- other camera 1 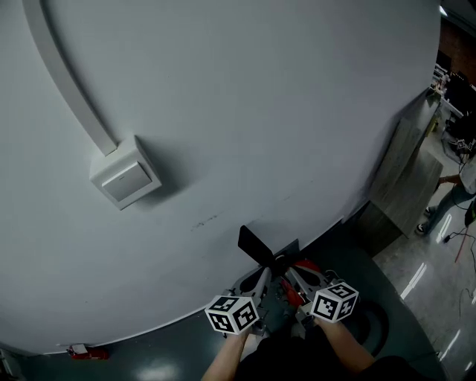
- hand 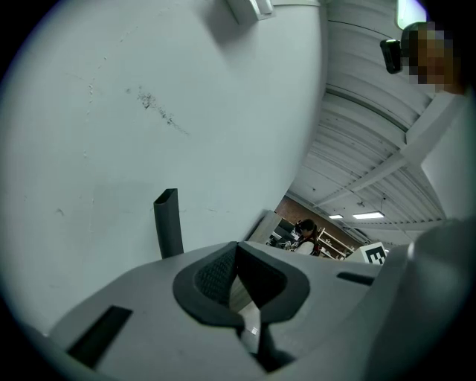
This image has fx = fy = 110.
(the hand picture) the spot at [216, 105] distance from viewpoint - 18 centimetres
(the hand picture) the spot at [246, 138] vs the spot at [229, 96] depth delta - 12 centimetres
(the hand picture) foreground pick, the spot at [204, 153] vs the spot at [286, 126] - The spot at [204, 153]
